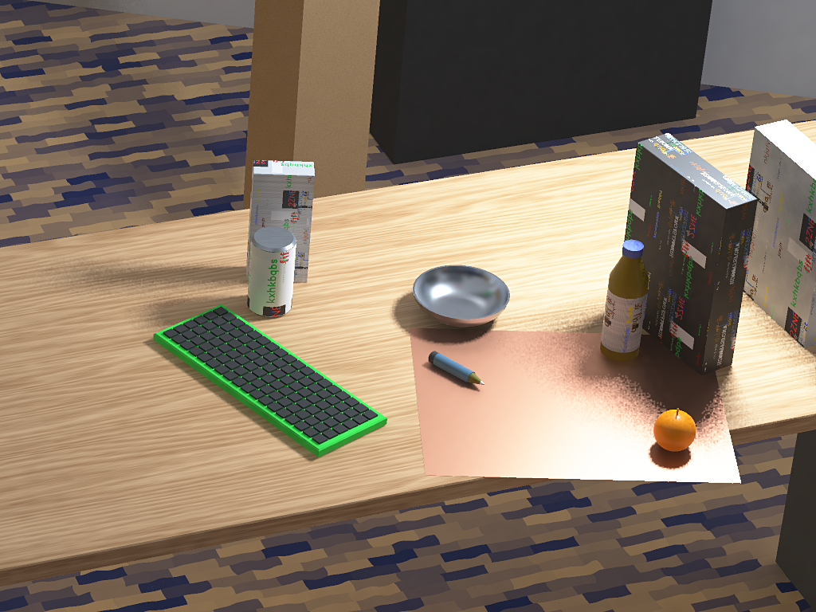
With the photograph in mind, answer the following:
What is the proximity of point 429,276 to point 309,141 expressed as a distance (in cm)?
133.4

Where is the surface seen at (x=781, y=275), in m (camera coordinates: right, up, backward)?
(0.554, 0.046, -5.152)

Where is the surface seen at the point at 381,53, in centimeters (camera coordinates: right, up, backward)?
(-5.6, 52.7, -725.7)

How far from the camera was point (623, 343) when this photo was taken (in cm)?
505.8

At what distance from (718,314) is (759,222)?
22.6 centimetres

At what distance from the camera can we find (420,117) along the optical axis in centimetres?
725.2

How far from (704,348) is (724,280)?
0.383 feet

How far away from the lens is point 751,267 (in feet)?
17.130

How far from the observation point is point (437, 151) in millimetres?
7319

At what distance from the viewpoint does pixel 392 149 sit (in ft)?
23.897

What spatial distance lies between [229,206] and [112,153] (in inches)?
12.17

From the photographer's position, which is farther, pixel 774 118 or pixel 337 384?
pixel 774 118

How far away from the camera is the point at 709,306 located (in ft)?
16.389

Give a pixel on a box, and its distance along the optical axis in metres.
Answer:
(284, 205), 5.106 metres

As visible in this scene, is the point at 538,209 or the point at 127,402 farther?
the point at 538,209

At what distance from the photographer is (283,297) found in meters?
5.083

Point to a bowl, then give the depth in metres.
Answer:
[460, 295], 5.180 metres

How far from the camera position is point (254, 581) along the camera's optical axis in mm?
6102

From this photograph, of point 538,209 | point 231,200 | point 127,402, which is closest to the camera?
point 127,402
